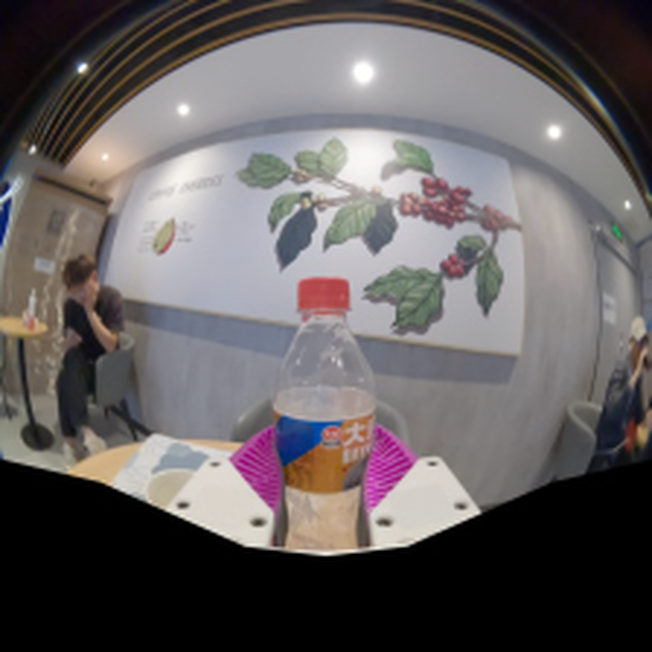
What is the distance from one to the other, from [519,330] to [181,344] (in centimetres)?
188.6

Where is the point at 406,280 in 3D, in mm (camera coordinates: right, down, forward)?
(368, -204, 1128)

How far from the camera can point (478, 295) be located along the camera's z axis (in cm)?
106.9

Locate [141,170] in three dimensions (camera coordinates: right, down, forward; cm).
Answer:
(-176.3, -147.3, 154.7)

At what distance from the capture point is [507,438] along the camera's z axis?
1.045 metres

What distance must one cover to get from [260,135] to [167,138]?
1.044m

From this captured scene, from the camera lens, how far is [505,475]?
1.035 meters

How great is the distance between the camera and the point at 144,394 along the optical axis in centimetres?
142.2

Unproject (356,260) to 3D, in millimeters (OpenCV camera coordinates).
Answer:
(142, -303, 1165)

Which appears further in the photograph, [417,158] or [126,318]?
[126,318]

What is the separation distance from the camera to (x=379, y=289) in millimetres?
1147

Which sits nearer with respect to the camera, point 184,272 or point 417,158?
point 417,158

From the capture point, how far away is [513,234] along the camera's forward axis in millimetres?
1029

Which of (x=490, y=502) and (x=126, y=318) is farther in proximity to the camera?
(x=126, y=318)

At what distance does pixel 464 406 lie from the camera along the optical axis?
3.587 ft

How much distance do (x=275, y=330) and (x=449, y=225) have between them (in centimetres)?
102.1

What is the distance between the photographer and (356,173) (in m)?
1.172

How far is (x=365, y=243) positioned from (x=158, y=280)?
4.294ft

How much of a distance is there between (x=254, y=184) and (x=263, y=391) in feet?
3.793

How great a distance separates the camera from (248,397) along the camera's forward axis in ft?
4.160

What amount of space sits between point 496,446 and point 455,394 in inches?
18.43
